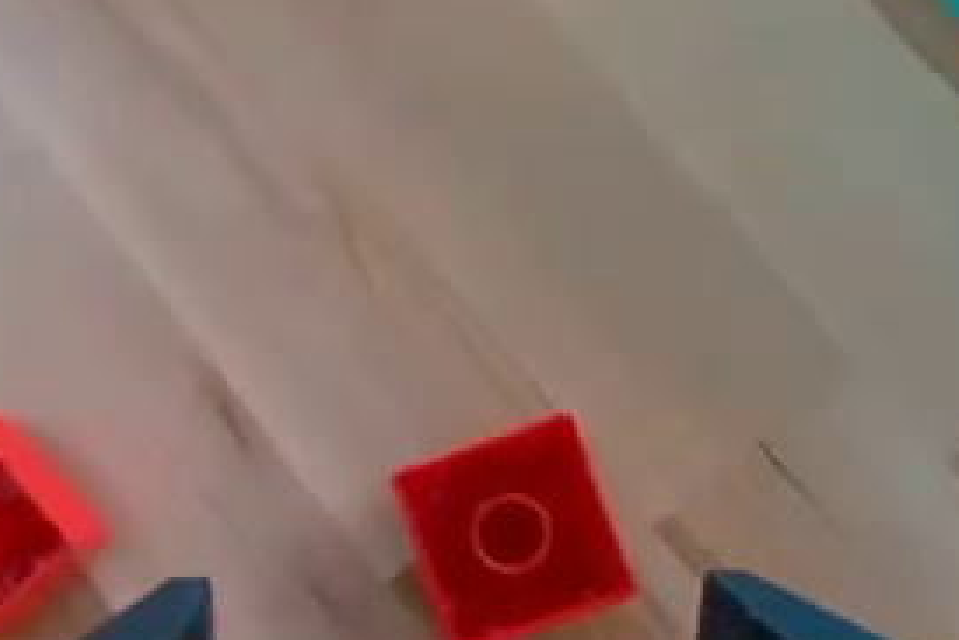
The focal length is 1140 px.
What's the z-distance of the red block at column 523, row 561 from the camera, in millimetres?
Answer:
Roughly 188 millimetres from the viewpoint.
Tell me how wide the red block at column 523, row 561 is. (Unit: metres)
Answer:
About 0.032 metres across.
